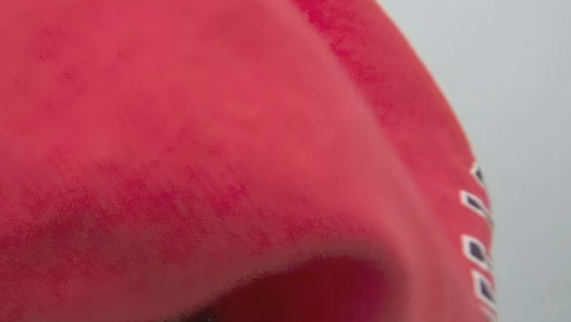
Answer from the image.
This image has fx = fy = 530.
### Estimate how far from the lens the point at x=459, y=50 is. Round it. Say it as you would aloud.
fifty-eight centimetres

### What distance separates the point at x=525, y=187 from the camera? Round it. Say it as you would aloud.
sixty-two centimetres

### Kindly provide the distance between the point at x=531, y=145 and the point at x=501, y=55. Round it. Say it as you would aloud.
ten centimetres

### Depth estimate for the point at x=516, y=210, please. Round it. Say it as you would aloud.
sixty-four centimetres

